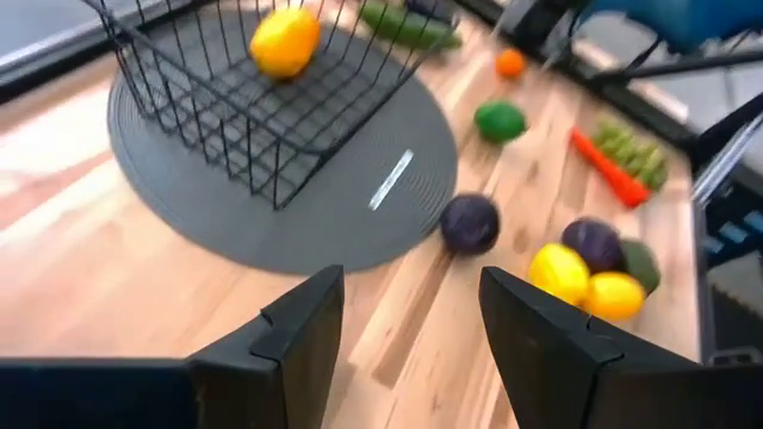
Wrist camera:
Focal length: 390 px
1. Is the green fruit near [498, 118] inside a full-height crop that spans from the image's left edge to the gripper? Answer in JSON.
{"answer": "no"}
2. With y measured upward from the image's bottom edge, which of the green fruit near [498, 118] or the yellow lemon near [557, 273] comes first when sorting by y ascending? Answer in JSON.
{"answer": "the yellow lemon"}
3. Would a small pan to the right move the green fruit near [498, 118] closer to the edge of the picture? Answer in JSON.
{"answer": "no"}
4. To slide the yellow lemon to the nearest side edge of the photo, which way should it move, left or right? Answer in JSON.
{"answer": "right"}
